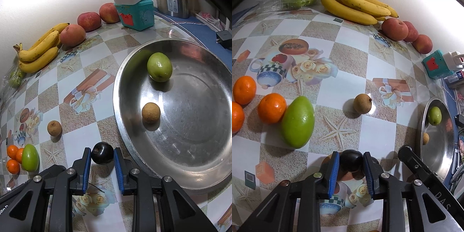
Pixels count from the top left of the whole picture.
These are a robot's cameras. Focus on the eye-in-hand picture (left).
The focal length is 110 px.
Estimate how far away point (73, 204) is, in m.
0.14
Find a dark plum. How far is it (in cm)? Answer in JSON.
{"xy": [102, 155], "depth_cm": 11.6}
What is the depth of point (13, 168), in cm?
18.5
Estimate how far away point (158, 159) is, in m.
0.11
